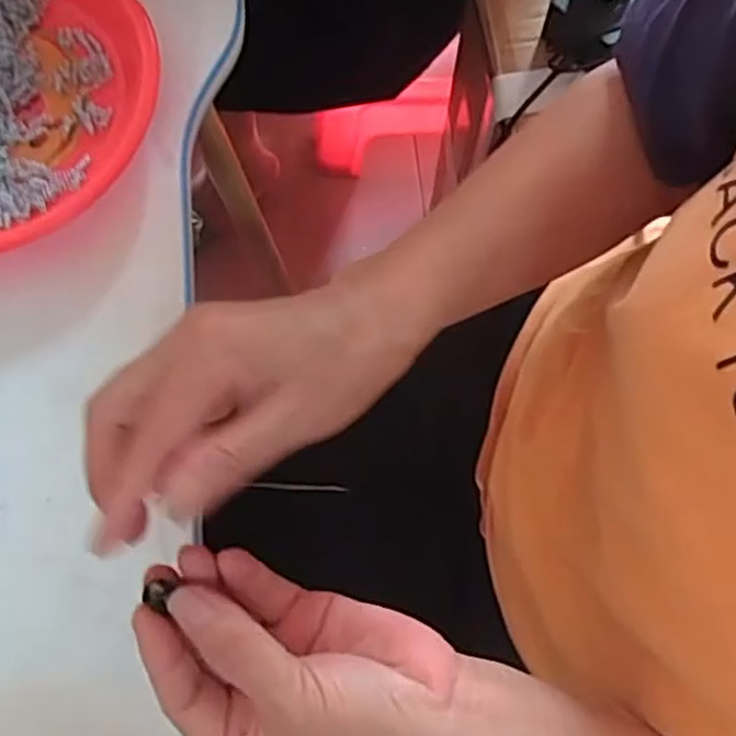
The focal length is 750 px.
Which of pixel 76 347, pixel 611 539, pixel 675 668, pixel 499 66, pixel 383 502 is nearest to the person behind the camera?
pixel 675 668

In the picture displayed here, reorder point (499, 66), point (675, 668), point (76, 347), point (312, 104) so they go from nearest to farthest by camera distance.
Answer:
point (675, 668) < point (76, 347) < point (499, 66) < point (312, 104)

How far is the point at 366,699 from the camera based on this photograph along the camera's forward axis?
0.837 feet

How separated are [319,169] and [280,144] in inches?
3.12

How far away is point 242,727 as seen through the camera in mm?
271

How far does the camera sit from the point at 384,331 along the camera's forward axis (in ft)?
0.950

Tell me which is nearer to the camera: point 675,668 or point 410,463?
point 675,668

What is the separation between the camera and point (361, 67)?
907mm

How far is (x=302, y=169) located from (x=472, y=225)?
89.8cm

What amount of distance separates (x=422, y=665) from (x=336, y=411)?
3.93 inches

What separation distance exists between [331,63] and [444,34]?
140 millimetres

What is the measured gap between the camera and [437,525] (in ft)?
1.811

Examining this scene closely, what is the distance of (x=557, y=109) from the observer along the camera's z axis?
374mm

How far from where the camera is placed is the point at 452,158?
0.906 m

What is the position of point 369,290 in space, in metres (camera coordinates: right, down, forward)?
(0.000, -0.031, 0.300)

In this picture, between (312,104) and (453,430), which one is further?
(312,104)

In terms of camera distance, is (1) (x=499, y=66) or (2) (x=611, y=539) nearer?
(2) (x=611, y=539)

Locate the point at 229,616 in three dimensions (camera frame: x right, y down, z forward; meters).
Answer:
(-0.049, 0.087, 0.256)

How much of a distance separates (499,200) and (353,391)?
0.128 metres

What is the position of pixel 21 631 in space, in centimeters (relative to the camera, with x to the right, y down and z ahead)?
(-18.7, 14.2, 38.7)

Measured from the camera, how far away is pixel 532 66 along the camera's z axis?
2.375 feet

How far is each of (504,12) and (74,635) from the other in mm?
656

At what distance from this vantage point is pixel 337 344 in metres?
0.273
